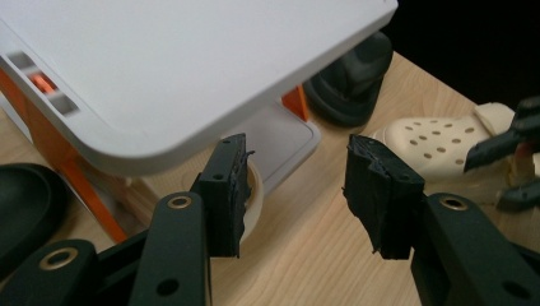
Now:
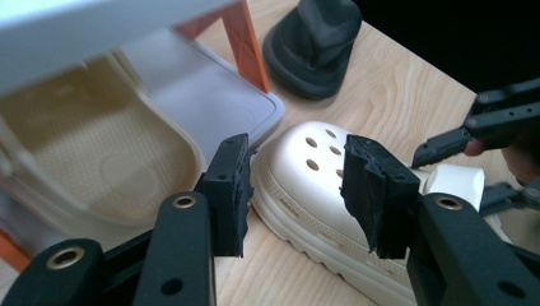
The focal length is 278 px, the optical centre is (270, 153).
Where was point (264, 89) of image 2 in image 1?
[303, 118]
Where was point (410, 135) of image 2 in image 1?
[435, 162]
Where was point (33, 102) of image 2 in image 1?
hidden
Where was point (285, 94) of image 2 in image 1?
[321, 122]
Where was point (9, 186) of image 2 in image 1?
[125, 193]
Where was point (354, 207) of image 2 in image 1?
on the gripper
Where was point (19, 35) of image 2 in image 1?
[211, 127]
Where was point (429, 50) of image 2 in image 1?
[461, 75]
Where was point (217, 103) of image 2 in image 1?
[264, 130]
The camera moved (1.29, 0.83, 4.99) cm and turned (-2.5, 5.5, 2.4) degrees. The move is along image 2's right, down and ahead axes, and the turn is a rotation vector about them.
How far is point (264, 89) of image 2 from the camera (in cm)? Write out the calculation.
Same point in image 1: (303, 118)
Lens distortion: small
Without the rotation = (303, 118) rotated by (2.5, -5.5, -2.4) degrees = (275, 105)
Parallax in y = 105 − 89 = 16 px
Pixels from centre = 105 − 153 = -48 px
Depth = (focal length × move down − pixels from centre × move ahead) ÷ parallax = (278 × 0.83 − (-48) × 4.99) ÷ 16 = (230.74 − (-239.52)) ÷ 16 = 470.26 ÷ 16 = 29.4 cm
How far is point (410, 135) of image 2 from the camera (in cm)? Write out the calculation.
Same point in image 1: (435, 162)
Lens distortion: small
Without the rotation = (435, 162) rotated by (2.5, -5.5, -2.4) degrees = (401, 144)
Parallax in x = 401 − 410 = -9 px, too small to triangulate
Estimated depth ≈ 34.3 cm
